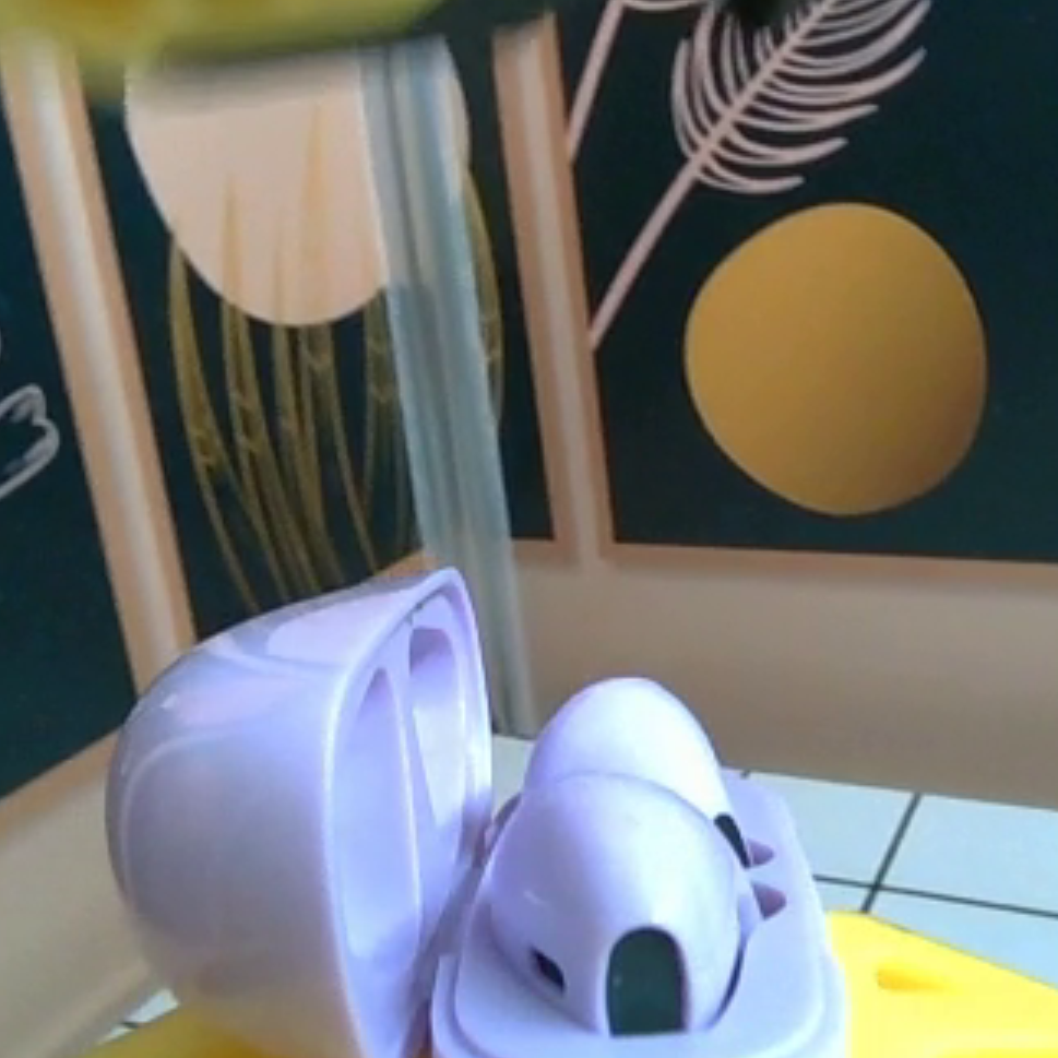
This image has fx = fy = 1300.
Before I do anything, I need to know how wide the earbud seen at x=617, y=892 is.
0.6 in
How far does the camera sit from the lavender plastic charging case seen at x=332, y=899?
2.4 in
how far between the earbud seen at x=617, y=892 and the lavender plastic charging case seen at x=332, y=899
0.5 in
From this vantage point, how far off is the earbud seen at x=617, y=892?
2.5 in
